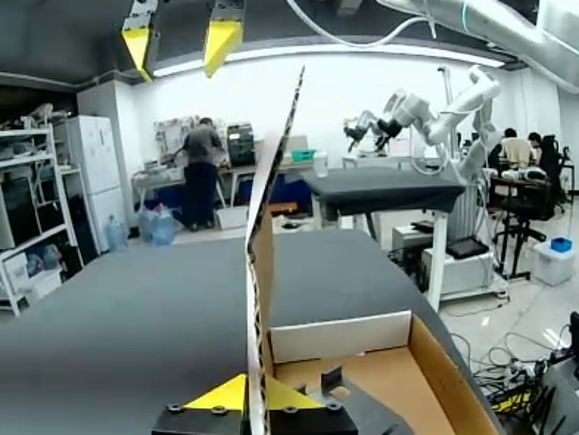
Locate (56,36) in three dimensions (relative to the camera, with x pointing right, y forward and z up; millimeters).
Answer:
(-2811, 2647, 2509)

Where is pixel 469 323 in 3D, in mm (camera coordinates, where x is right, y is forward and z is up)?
(1035, 1476, -550)

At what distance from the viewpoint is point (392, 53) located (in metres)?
4.456

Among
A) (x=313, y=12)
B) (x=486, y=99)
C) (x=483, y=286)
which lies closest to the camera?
(x=486, y=99)

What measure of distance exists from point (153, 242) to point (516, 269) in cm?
394.4

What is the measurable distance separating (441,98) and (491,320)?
4314mm

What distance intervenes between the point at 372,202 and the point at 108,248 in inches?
142.94

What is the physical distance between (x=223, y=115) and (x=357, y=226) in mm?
3996

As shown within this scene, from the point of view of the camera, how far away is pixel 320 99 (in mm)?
4648

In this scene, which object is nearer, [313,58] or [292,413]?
[292,413]

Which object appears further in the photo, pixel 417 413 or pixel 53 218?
pixel 53 218

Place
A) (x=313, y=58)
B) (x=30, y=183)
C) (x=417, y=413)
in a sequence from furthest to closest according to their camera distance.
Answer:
(x=313, y=58)
(x=30, y=183)
(x=417, y=413)

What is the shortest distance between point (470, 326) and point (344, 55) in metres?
4.391

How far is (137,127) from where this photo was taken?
15.514 feet

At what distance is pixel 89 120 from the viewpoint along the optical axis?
349.3 cm

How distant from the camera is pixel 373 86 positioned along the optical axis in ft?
15.014

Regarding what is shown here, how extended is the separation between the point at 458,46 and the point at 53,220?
21.333ft

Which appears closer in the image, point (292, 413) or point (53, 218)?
point (292, 413)

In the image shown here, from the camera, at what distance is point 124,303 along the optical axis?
42.9 cm

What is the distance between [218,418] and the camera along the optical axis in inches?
2.82

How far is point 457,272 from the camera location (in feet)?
5.203

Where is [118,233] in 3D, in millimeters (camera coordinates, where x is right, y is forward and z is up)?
(-2278, 3730, -160)

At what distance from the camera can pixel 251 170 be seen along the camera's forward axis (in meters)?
4.445
